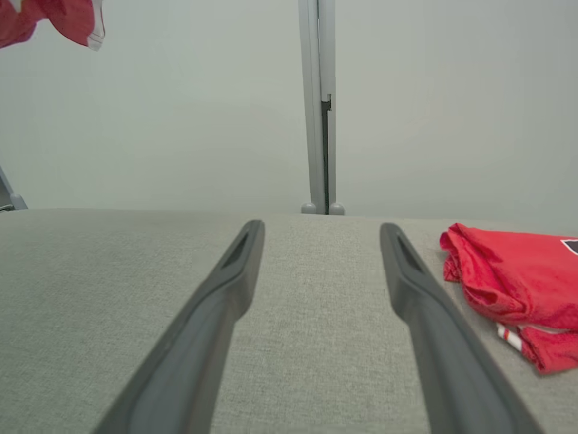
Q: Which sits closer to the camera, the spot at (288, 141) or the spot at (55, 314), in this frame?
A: The spot at (55, 314)
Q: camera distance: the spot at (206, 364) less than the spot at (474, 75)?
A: Yes
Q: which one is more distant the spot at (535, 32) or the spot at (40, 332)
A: The spot at (535, 32)
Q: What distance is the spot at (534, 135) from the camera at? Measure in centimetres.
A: 53.5 centimetres
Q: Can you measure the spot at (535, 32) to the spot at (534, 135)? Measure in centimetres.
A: 19.1 centimetres
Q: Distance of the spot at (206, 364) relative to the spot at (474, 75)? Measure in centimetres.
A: 66.2 centimetres
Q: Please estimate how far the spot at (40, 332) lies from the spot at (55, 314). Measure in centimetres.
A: 2.0 centimetres
